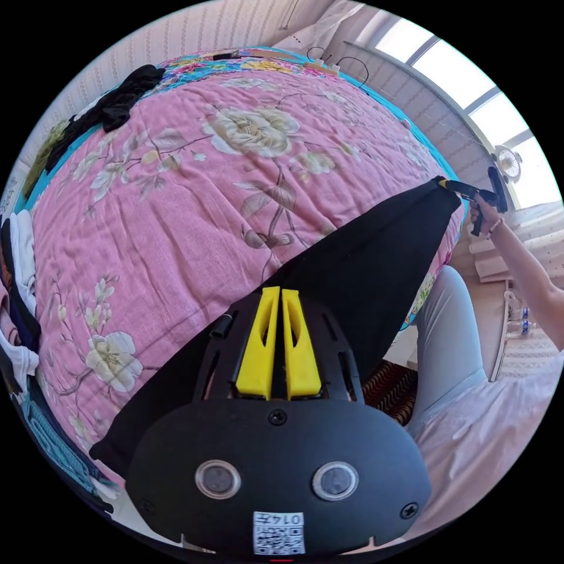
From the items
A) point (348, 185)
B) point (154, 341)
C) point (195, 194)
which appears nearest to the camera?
point (154, 341)

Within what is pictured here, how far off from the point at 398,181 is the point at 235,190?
383 millimetres

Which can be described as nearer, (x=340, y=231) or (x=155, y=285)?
(x=155, y=285)

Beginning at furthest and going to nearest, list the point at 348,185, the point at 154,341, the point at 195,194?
the point at 348,185
the point at 195,194
the point at 154,341

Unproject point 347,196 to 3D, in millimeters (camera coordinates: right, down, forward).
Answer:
(111, -158, 248)

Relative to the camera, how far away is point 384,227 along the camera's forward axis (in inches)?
10.04

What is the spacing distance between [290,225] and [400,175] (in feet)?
1.229

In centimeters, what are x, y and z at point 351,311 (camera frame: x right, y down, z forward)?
(9.4, 3.2, 21.6)

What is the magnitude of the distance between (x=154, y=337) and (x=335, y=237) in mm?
275

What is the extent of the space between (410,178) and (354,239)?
35.0 centimetres

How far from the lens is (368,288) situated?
229 mm

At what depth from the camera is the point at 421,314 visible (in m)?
0.406

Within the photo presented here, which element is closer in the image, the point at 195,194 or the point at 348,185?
the point at 195,194

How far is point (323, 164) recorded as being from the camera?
9.78 inches

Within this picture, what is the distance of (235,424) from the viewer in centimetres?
4.4

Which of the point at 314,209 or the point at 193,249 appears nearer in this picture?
the point at 193,249

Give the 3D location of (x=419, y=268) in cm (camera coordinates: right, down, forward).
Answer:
(26.8, -3.8, 26.1)

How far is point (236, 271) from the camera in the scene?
0.645ft

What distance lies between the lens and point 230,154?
22.5 cm

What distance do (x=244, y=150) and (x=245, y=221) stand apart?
0.158 metres

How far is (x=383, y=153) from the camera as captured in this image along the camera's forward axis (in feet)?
1.003

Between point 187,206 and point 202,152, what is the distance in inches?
4.91

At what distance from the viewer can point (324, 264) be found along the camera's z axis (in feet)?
0.715
